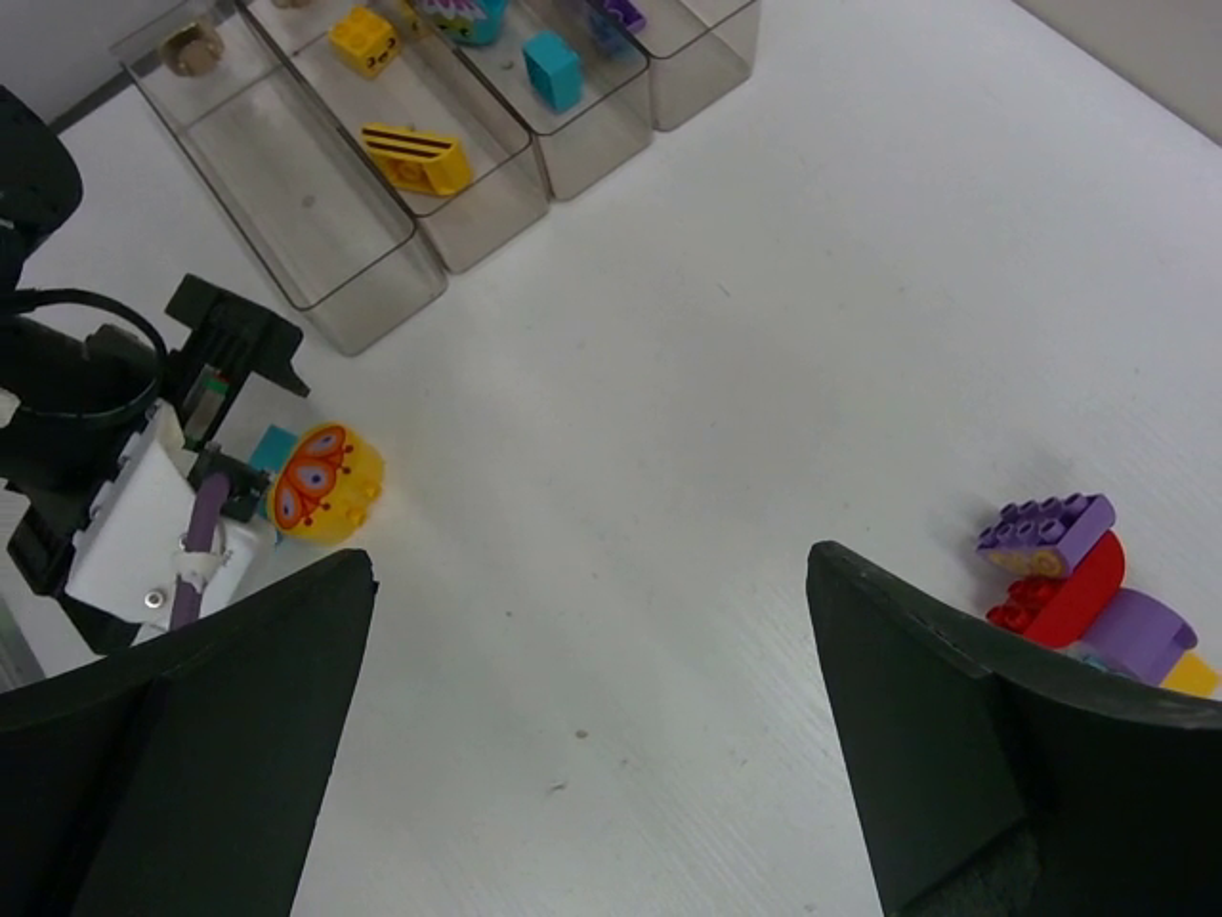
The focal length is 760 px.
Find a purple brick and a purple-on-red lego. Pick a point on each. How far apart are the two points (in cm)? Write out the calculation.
Purple brick: pixel (1138, 639), depth ≈ 30.6 cm
Purple-on-red lego: pixel (1037, 539), depth ≈ 32.3 cm
Gap in the image plane ≈ 5.1 cm
Depth gap = 32.3 − 30.6 = 1.7 cm
Distance = √(gap in the image plane² + depth gap²) = √(5.1² + 1.7²) = 5.4 cm
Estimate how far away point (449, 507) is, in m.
0.411
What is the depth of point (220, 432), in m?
0.436
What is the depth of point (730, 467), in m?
0.403
